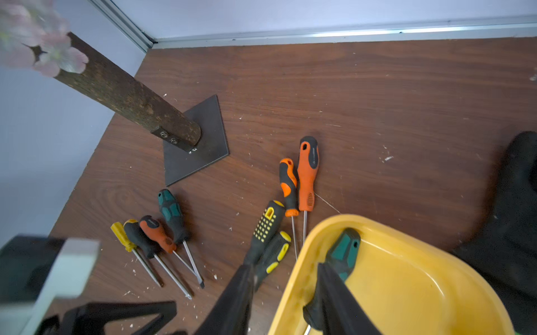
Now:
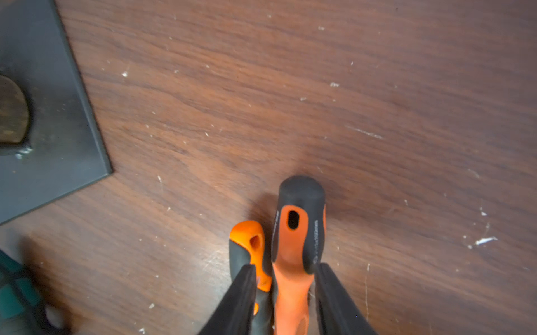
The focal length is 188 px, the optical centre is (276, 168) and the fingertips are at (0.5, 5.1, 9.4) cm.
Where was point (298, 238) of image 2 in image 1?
[306, 153]
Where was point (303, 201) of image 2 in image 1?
[308, 141]
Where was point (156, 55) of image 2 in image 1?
[253, 110]
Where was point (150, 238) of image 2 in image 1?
[241, 180]
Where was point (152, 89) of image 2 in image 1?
[250, 121]
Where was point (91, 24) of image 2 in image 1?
[230, 104]
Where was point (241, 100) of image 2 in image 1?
[285, 121]
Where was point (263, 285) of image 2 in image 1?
[293, 179]
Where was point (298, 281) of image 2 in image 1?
[308, 172]
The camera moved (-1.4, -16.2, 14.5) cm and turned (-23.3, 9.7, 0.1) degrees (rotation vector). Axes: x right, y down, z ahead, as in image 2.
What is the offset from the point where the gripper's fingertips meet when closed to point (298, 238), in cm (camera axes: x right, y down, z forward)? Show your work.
Match in image 1: (306, 153)
Lens distortion: small
Without the rotation = (306, 153) rotated by (23.3, -9.7, -0.1) degrees = (275, 69)
Parallax in y = 69 − 238 = -169 px
Pixels from centre = 69 − 168 = -99 px
Depth = (focal length × move down − pixels from centre × move ahead) ÷ parallax = (188 × (-16.2) − (-99) × 14.5) ÷ (-169) = (-3045.6 − (-1435.5)) ÷ (-169) = -1610.1 ÷ (-169) = 9.5 cm
Right of the camera ≈ 1.1 cm
Down from the camera ≈ 3.3 cm
Offset = (right, down, depth) − fingertips = (1.1, 3.3, 9.5) − (0.5, 5.1, 9.4) = (0.6, -1.8, 0.1) cm
Would closing now pinch that exact spot? maybe
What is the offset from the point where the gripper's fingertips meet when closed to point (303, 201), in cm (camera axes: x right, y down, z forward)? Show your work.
Match in image 1: (308, 141)
Lens distortion: small
Without the rotation = (308, 141) rotated by (23.3, -9.7, -0.1) degrees = (278, 54)
Parallax in y = 54 − 201 = -147 px
Pixels from centre = 54 − 168 = -114 px
Depth = (focal length × move down − pixels from centre × move ahead) ÷ parallax = (188 × (-16.2) − (-114) × 14.5) ÷ (-147) = (-3045.6 − (-1653)) ÷ (-147) = -1392.6 ÷ (-147) = 9.5 cm
Right of the camera = (x − centre x) × depth ÷ focal length = (303 − 276) × 9.5 ÷ 188 = 1.4 cm
Down from the camera = (y − centre y) × depth ÷ focal length = (201 − 168) × 9.5 ÷ 188 = 1.7 cm
Offset = (right, down, depth) − fingertips = (1.4, 1.7, 9.5) − (0.5, 5.1, 9.4) = (0.9, -3.4, 0.1) cm
Would closing now pinch that exact spot? no
